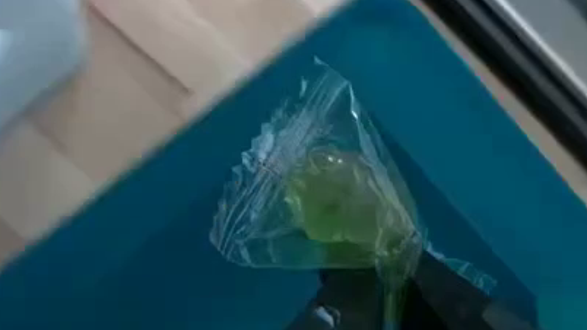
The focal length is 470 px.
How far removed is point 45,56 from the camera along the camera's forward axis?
0.616ft

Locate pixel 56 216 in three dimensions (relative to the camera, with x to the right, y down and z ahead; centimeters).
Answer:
(-9.6, 2.1, 20.5)

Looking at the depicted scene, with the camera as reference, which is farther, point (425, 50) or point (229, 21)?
point (229, 21)

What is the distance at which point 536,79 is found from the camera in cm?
24.2

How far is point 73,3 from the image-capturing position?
0.176 m

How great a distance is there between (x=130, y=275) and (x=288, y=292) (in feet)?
0.215

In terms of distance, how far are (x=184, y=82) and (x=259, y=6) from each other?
54mm

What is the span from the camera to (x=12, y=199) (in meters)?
0.204

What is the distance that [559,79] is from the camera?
247 millimetres

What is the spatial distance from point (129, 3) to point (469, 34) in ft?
0.569

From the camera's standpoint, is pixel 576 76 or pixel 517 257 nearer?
pixel 517 257

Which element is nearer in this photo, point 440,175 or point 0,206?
point 0,206

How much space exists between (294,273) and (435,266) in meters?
0.131

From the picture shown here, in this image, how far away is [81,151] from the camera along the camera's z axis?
0.696 ft

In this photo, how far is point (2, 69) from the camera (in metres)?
0.172

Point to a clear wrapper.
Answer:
(330, 206)

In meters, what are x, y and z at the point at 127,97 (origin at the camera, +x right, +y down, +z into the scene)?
(-0.072, -0.030, 0.221)

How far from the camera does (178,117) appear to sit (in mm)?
222
